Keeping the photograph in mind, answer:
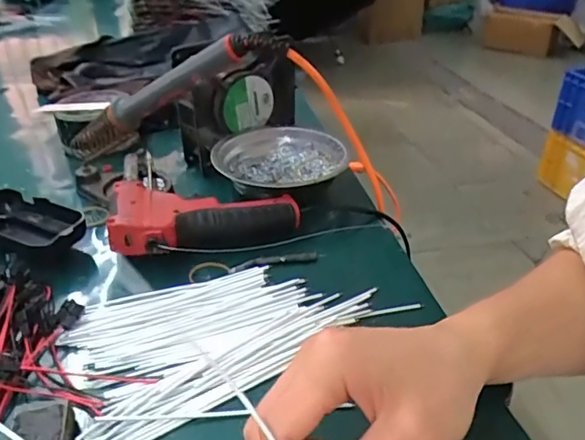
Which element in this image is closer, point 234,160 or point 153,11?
point 234,160

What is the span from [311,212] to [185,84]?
0.145m

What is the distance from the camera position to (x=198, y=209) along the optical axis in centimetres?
42.1

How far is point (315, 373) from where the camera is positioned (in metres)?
0.213

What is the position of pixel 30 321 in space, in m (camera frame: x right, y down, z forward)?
(-0.172, 0.066, 0.340)

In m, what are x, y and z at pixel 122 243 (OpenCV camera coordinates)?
(-0.128, 0.018, 0.394)

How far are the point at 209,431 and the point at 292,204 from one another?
19.9 cm

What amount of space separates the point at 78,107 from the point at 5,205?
16.4 cm

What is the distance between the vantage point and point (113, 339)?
338mm

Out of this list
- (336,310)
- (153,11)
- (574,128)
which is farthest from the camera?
(574,128)

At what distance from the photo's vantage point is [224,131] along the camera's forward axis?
1.792 ft

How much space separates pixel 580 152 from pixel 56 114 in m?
1.772

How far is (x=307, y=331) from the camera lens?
0.338m

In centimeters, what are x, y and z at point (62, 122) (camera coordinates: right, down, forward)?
(-24.8, -10.5, 56.6)

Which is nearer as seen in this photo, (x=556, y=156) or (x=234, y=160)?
(x=234, y=160)

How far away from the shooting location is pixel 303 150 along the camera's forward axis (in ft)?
1.751

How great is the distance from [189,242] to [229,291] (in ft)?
0.171

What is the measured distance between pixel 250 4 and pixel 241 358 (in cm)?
77.6

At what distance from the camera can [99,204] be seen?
18.94 inches

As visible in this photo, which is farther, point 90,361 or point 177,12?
point 177,12

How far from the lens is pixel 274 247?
41.0 centimetres

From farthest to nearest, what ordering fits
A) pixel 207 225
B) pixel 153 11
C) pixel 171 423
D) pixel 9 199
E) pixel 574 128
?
1. pixel 574 128
2. pixel 153 11
3. pixel 9 199
4. pixel 207 225
5. pixel 171 423

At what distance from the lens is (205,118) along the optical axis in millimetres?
507
